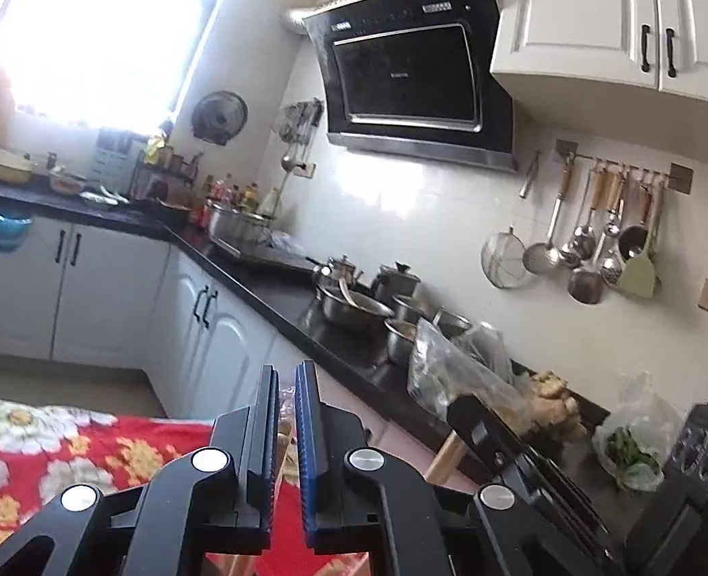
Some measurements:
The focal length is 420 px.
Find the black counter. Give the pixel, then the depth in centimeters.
(328, 337), 89.6 centimetres
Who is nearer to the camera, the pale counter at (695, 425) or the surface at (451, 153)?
I don't see any pale counter in this image.
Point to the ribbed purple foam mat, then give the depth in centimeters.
I can't tell, because I don't see any ribbed purple foam mat.
